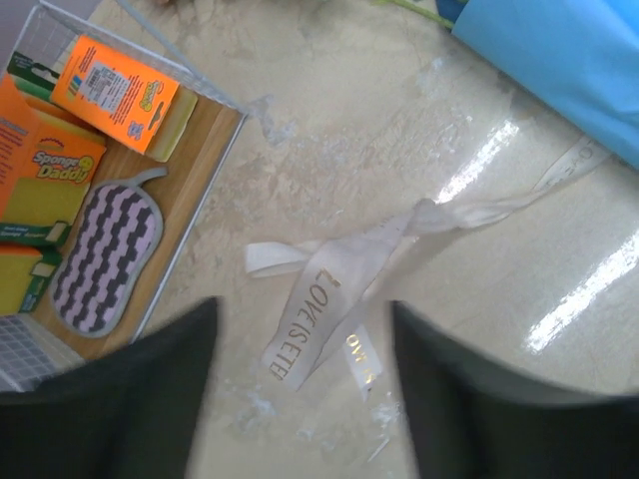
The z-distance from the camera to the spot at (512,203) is 31.1 centimetres.
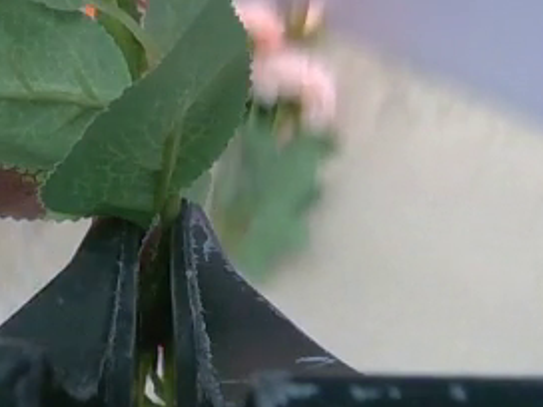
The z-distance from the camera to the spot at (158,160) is 11.6 centimetres.
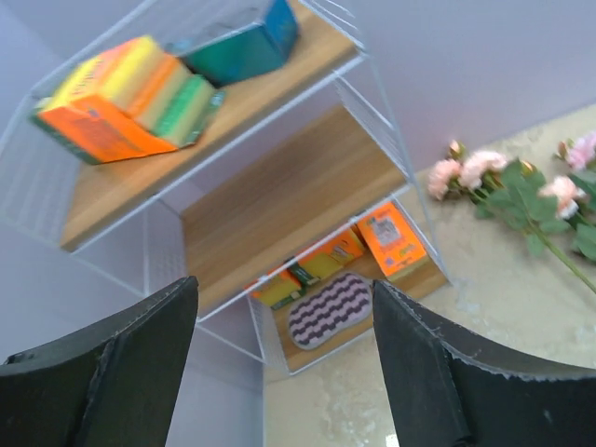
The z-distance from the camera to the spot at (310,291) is 64.1 centimetres.
